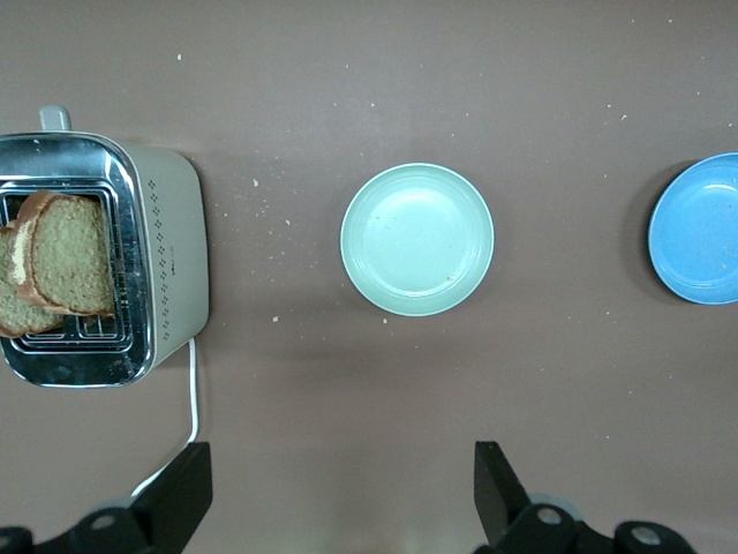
> how far in front of the tool tip is the slice at column 60, row 260, along the approach
22.9cm
> by how far is the toaster at column 144, row 187 above or below the gripper axis in the wrist cam image
up by 12.9cm
> How far to go forward till I'm level with the toaster at column 144, row 187?
27.4cm
> Before grasping the toaster at column 144, row 187, does the gripper need to go left?
yep
> To get the slice at column 60, row 260 straight ahead of the gripper, up or down in its camera view?
up
